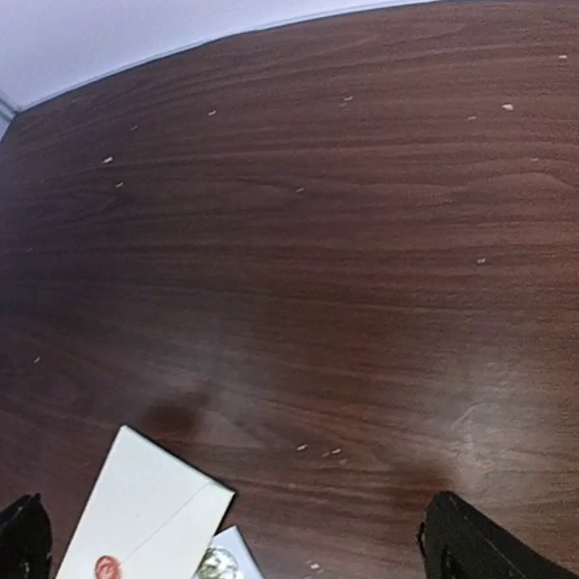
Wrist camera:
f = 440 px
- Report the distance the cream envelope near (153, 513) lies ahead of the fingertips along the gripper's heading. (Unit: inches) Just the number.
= 5.4
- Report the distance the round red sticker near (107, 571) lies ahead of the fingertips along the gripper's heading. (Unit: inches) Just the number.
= 4.4
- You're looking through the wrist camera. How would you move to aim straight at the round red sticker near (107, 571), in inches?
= 3.8 left; 8.8 down
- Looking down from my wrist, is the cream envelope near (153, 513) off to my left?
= yes
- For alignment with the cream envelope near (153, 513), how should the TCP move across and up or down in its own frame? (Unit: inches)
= 2.3 left; 6.9 down
